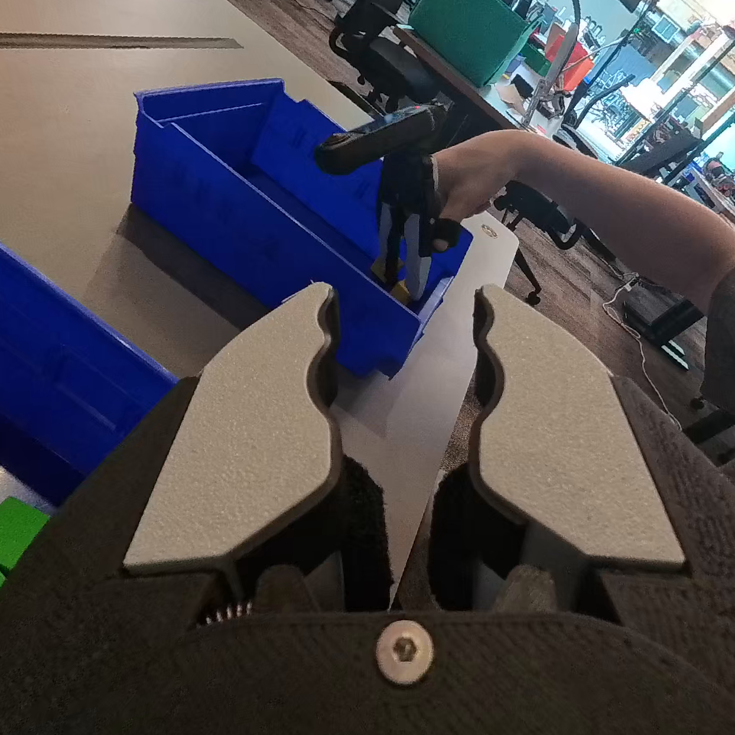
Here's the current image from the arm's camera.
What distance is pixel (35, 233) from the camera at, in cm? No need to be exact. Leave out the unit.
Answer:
37
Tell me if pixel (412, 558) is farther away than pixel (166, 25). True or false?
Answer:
False.
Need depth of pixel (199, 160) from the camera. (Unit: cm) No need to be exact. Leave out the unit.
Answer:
37
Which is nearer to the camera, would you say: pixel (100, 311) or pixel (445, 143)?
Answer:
pixel (100, 311)
